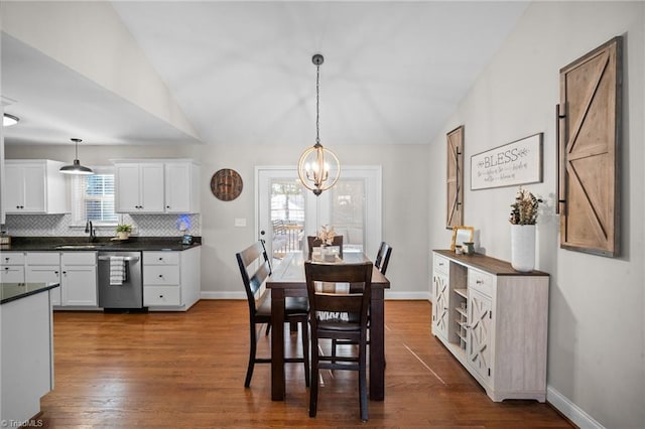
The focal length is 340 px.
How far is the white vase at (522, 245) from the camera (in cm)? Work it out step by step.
Edges: (524, 224), (524, 271)
Physical size ≈ 34.0 cm
Size in the image = 271 − 224 = 47 px
Depth = focal length × physical size / size in the image = 340 × 34.0 / 47 = 246.0 cm
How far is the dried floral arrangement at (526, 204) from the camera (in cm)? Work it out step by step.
Edges: (527, 190), (516, 225)
Physical size ≈ 26.7 cm
Size in the image = √((527 − 516)² + (225 − 190)²) = 37 px
Depth = focal length × physical size / size in the image = 340 × 26.7 / 37 = 245.4 cm
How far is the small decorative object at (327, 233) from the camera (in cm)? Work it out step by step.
Edges: (326, 224), (326, 244)
Physical size ≈ 18.8 cm
Size in the image = 244 − 224 = 20 px
Depth = focal length × physical size / size in the image = 340 × 18.8 / 20 = 319.6 cm
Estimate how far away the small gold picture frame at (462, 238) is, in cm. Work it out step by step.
Edges: (454, 226), (454, 250)
Physical size ≈ 25.7 cm
Size in the image = 250 − 226 = 24 px
Depth = focal length × physical size / size in the image = 340 × 25.7 / 24 = 364.1 cm
